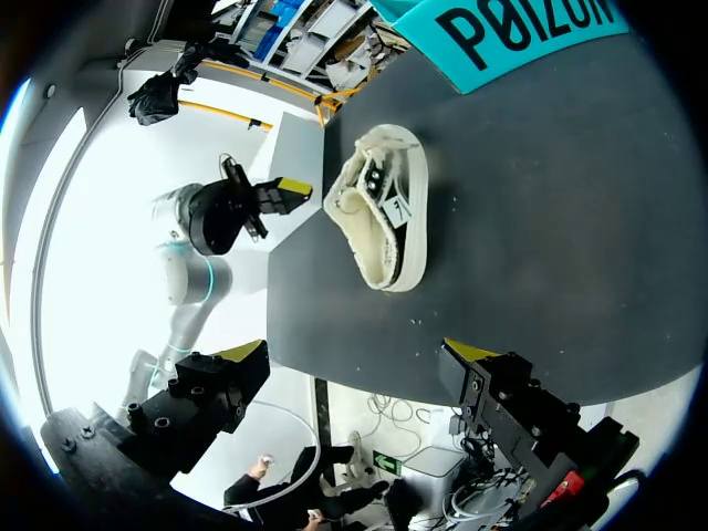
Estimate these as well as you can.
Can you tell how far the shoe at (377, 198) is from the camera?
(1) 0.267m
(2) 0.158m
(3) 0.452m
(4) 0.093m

(1)

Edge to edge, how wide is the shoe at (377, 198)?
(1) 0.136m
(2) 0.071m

(1)

